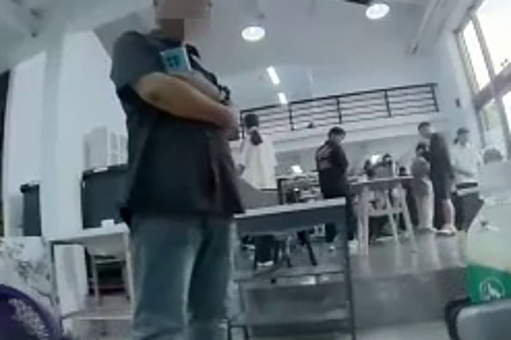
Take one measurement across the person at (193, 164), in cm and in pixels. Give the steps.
Real size ≈ 27.9 cm
Endpoints: (130, 169), (231, 161)
Apparent size = √((231 - 130)² + (169 - 161)²) = 101 px
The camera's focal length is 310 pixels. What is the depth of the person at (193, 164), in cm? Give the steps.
Distance from the camera = focal length · real size / apparent size = 310 · 27.9 / 101 = 85.6 cm
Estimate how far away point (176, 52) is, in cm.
81.5
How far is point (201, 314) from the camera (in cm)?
96.1
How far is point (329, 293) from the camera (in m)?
1.878
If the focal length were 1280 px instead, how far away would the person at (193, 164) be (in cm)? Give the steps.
Distance from the camera = focal length · real size / apparent size = 1280 · 27.9 / 101 = 353.6 cm
